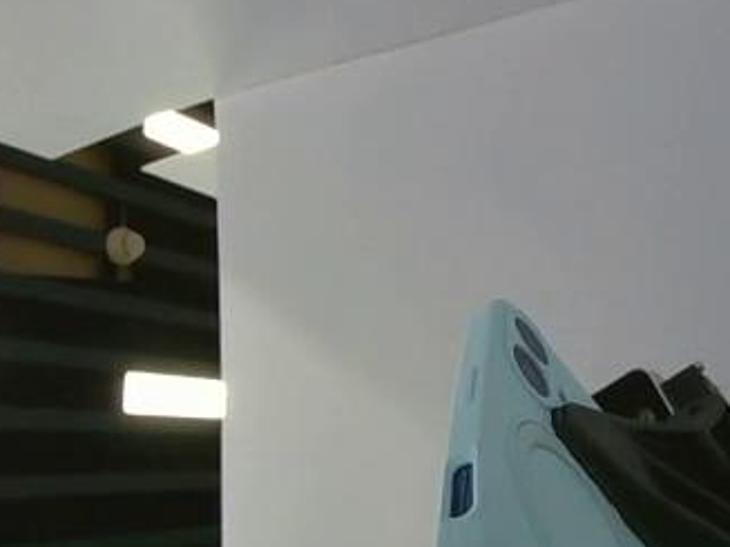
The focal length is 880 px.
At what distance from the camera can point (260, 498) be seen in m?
0.900

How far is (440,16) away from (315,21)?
0.115 m

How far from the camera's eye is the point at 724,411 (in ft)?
0.891

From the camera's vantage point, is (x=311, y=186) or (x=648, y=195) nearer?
(x=648, y=195)

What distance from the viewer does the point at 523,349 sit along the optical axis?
216 millimetres

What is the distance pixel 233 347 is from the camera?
938 mm

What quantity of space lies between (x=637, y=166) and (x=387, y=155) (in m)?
0.249

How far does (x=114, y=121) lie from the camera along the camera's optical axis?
3.223 ft

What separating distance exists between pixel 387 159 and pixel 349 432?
26.8cm

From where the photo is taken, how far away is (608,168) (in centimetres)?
76.5

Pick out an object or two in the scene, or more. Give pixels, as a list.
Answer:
- light-blue soft-plastic phone case (496, 434)

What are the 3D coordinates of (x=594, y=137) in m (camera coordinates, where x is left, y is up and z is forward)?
(-0.207, 0.123, 0.773)

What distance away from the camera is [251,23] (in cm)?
80.8

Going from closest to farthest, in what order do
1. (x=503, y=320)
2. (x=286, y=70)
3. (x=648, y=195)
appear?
(x=503, y=320) → (x=648, y=195) → (x=286, y=70)

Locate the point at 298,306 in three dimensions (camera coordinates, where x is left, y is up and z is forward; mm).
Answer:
(65, -33, 901)

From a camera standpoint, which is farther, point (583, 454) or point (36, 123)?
point (36, 123)

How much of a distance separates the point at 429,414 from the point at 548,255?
0.185 m

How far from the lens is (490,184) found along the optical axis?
81.8 cm
